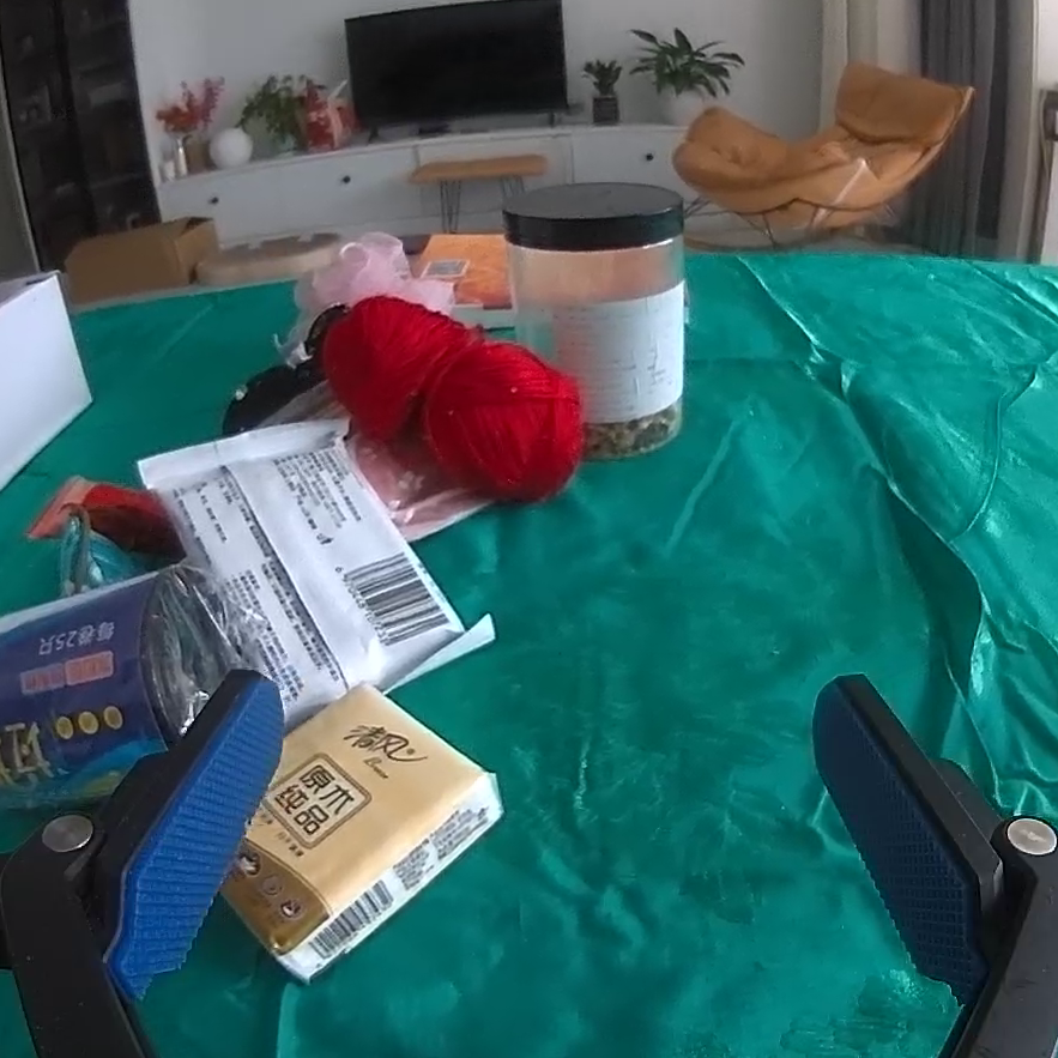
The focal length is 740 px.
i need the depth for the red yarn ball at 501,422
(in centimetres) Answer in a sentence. The depth is 28.1 centimeters.
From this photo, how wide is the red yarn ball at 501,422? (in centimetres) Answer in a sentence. That'd be about 6.7 centimeters.
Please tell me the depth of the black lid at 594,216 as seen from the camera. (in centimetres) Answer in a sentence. It's 28.6 centimeters away.
